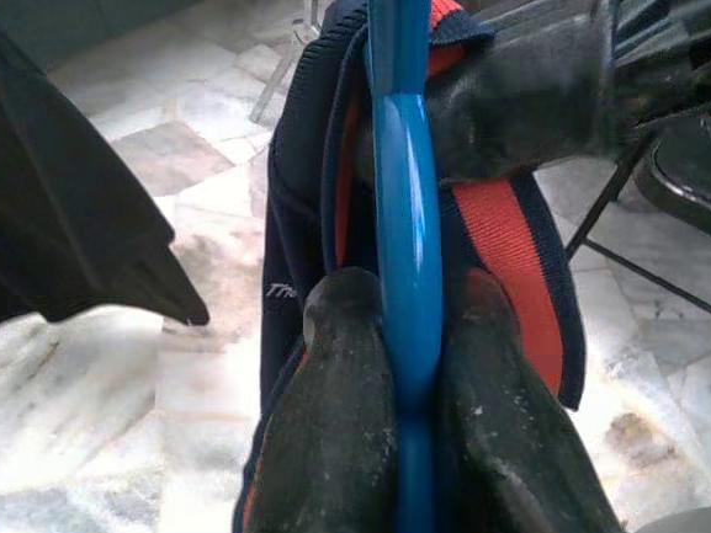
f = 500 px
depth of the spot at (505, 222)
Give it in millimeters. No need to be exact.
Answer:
118 millimeters.
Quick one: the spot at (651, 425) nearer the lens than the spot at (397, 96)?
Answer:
No.
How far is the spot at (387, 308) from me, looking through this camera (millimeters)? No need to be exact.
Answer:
70 millimeters.
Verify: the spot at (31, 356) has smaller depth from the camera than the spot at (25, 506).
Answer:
No.
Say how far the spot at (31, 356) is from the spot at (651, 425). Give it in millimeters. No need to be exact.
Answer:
1094 millimeters.
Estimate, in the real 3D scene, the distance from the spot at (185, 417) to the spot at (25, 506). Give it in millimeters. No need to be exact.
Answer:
252 millimeters.
